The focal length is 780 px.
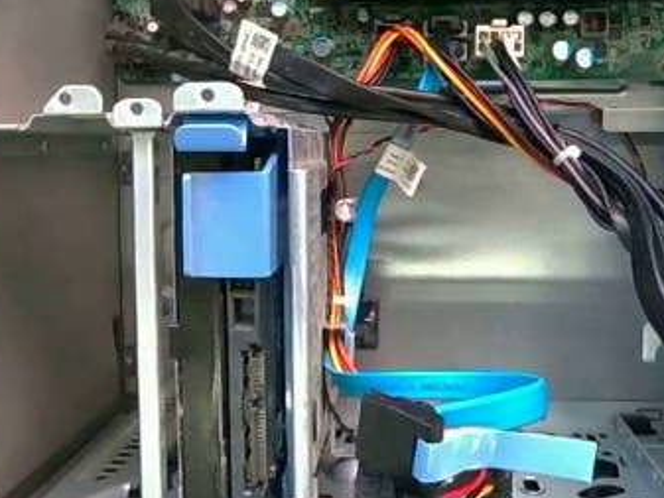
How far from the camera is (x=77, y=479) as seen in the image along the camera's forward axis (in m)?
0.253

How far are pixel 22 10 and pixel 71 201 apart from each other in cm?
7.6

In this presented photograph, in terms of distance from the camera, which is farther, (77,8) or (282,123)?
(77,8)

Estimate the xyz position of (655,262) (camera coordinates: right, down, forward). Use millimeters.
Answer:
(98, 4, 233)

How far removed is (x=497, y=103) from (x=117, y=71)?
164 millimetres

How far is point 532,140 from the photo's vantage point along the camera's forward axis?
0.268m

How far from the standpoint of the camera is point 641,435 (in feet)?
1.090

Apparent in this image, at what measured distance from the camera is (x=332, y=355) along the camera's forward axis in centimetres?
26.1

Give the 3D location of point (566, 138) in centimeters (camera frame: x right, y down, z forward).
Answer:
(8.2, -3.9, 26.8)

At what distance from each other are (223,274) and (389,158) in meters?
0.113

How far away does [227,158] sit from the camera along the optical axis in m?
0.196

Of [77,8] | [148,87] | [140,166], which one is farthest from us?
[148,87]

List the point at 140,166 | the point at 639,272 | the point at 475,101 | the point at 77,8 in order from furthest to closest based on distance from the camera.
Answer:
the point at 77,8
the point at 475,101
the point at 639,272
the point at 140,166

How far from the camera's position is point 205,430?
206 millimetres

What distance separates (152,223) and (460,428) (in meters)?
0.092

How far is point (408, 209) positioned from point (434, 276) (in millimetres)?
32

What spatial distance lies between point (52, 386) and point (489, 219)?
19.0 cm

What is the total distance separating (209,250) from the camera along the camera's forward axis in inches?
7.66

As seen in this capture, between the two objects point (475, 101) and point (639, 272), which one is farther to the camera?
point (475, 101)

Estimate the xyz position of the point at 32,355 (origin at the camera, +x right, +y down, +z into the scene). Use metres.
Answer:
(-0.100, 0.035, 0.265)

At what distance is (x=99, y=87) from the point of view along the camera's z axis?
31.9cm

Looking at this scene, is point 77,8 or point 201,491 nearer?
point 201,491

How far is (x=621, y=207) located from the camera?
260 millimetres
